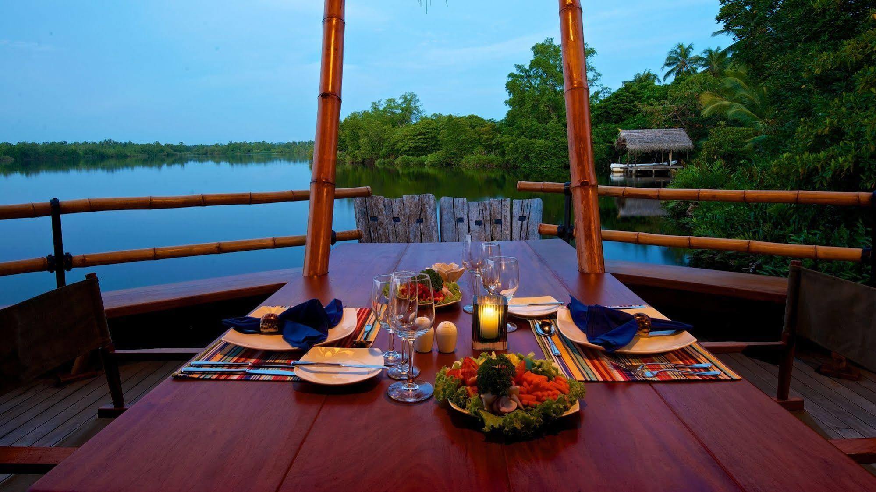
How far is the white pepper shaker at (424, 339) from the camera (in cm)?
122.9
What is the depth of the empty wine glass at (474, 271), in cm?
160.4
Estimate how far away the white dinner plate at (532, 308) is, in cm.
149.1
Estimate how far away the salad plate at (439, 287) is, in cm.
158.7
